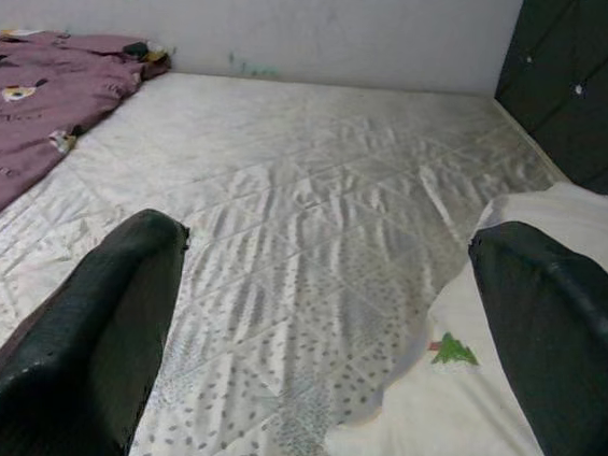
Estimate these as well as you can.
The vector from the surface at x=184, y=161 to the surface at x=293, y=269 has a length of 39.6 cm.
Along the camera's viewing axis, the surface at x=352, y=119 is 114.9 cm out.
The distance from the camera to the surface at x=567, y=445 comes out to 7.4 cm.
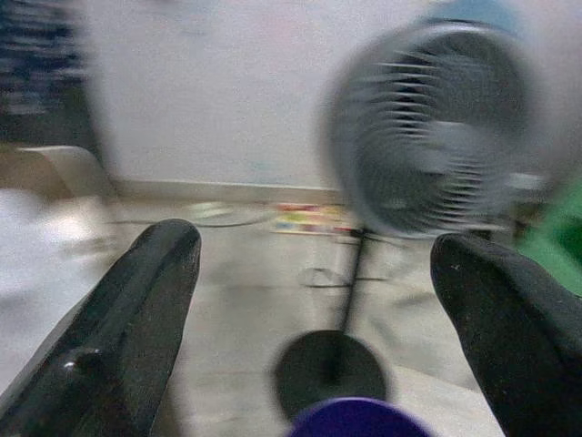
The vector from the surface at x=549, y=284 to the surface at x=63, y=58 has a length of 114.2 cm.
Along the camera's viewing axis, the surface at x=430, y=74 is 39.6 cm out.
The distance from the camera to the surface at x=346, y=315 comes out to 74.4 cm.
